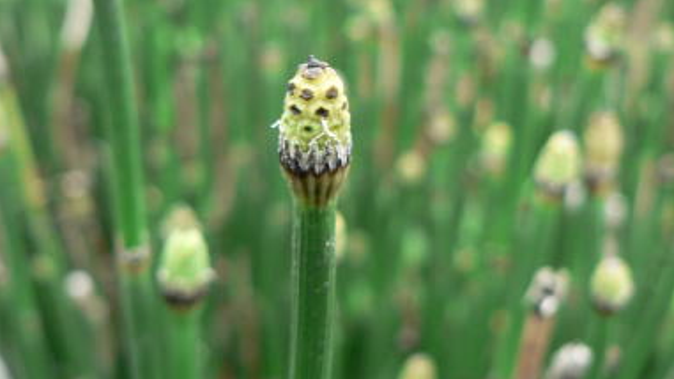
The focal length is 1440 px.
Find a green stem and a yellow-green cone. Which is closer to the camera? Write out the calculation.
Green stem: pixel (117, 92), depth ≈ 21.3 cm
Yellow-green cone: pixel (315, 133), depth ≈ 16.0 cm
Depths: 16.0 < 21.3
Closer: yellow-green cone
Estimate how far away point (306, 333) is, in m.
0.17
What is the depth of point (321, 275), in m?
0.17
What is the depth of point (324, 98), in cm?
15.8
